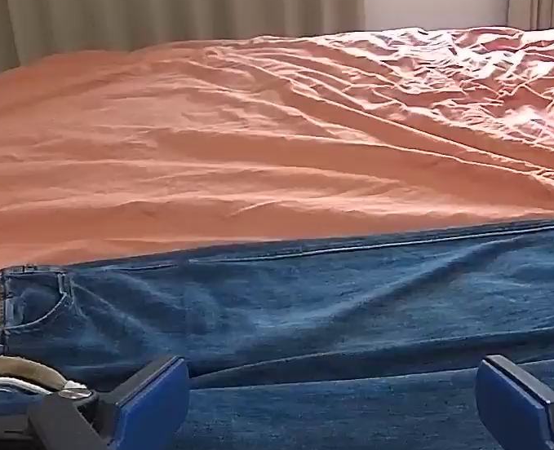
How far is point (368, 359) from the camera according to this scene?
0.471 metres

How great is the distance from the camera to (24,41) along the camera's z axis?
181.4 centimetres

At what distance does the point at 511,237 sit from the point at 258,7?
1.426 meters

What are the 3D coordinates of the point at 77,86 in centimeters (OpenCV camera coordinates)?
(-38.4, -26.1, 109.8)

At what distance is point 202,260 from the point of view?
61.1 centimetres

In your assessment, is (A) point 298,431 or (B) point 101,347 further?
(B) point 101,347

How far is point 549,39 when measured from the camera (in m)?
1.224

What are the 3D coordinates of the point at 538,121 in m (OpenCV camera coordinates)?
(0.395, -0.158, 0.859)

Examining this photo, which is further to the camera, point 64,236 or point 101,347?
point 64,236

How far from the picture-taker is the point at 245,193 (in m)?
0.726

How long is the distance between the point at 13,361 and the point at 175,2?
1.567m

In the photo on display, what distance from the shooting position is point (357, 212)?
2.207 feet

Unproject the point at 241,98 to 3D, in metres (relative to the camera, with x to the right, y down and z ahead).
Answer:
(-0.060, -0.209, 0.996)

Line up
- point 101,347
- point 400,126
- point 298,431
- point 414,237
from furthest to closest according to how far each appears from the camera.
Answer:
point 400,126
point 414,237
point 101,347
point 298,431

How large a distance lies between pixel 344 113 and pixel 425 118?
12.2 cm

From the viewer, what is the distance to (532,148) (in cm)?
77.1

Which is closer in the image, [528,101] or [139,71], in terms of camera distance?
[528,101]

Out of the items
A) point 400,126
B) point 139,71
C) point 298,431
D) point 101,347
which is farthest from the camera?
point 139,71

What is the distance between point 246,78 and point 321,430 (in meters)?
0.793

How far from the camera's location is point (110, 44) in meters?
1.827

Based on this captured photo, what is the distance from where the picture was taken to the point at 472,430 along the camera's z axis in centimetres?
39.4

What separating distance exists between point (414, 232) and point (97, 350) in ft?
1.129

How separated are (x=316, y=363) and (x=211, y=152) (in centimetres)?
43.2
